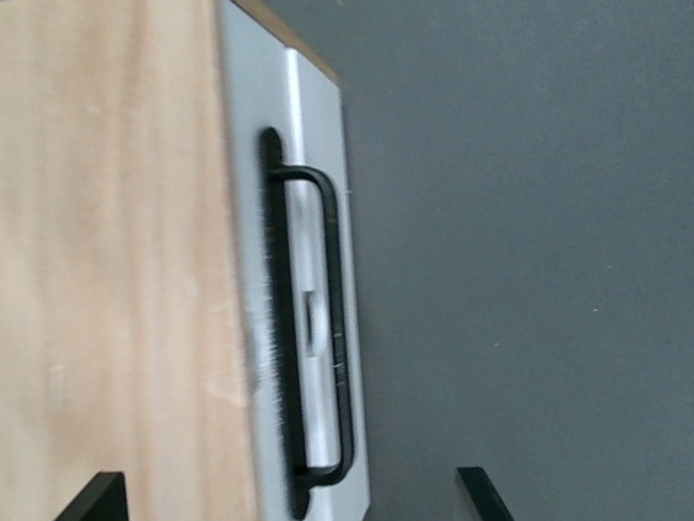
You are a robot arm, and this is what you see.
Along the camera's viewing axis, the black bar handle near column 312, row 333 is 33 centimeters out.
Looking at the spot at column 450, row 344 and the spot at column 79, row 264, what sits nearer the lens is the spot at column 79, row 264.
The scene depth at the spot at column 349, row 224 is 44 centimeters.
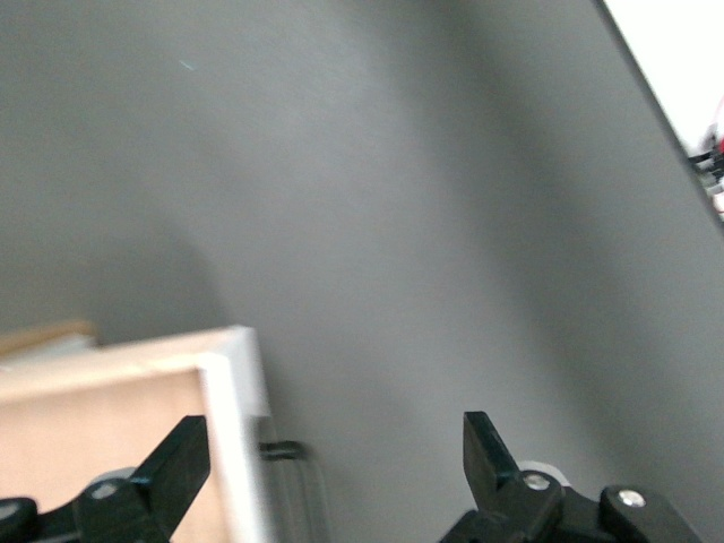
Along the camera's viewing axis, the handle near column 289, row 451 is 43 centimeters out.
Looking at the spot at column 9, row 149 and the spot at column 134, row 415, what sits nearer the lens is the spot at column 134, row 415.
The scene depth at the spot at column 559, row 225 is 42 centimeters.
